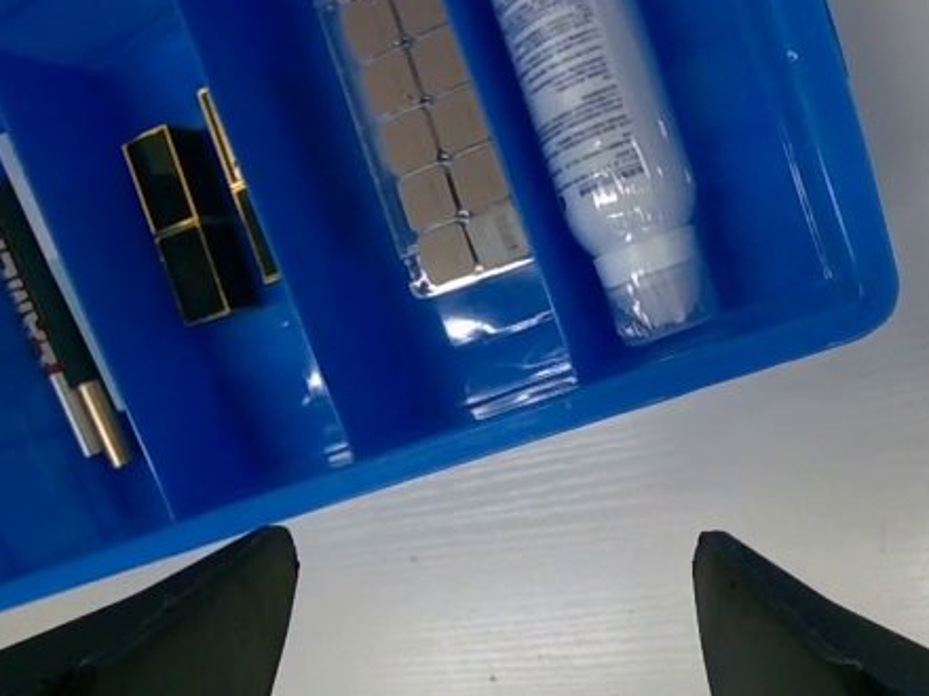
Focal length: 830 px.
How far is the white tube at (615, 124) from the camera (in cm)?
25.9
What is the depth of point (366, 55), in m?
0.289
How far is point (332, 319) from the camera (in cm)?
29.3
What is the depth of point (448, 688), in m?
0.365
